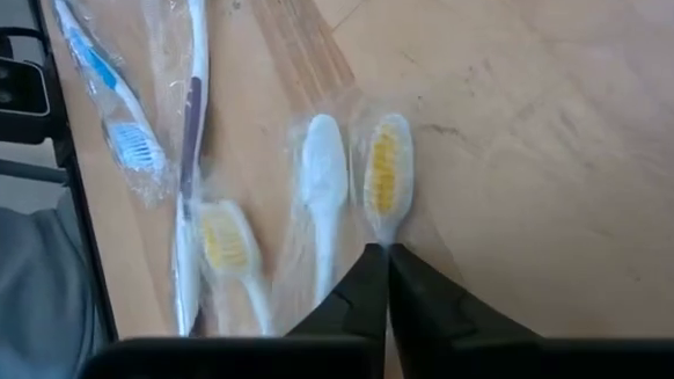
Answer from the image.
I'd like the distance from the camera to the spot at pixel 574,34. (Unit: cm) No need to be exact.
~8 cm
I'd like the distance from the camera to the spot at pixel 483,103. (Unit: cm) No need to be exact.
~9 cm
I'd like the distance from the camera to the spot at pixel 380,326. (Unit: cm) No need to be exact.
~6 cm
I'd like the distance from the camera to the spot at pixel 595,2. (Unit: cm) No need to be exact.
~8 cm
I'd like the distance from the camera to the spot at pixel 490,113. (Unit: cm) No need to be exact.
~9 cm
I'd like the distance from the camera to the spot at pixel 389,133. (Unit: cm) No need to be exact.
~10 cm
